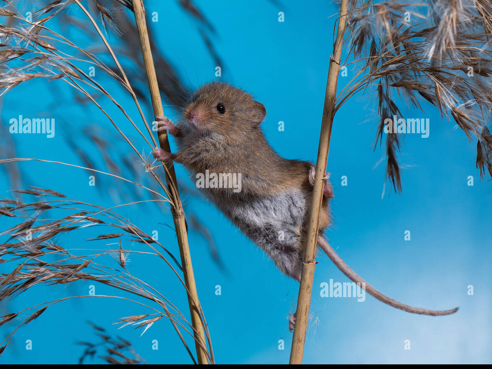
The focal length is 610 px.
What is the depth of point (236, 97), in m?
0.193
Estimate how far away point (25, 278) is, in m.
0.131
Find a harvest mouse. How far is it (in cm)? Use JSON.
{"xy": [253, 178], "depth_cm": 18.1}
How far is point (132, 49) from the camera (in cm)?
18.7
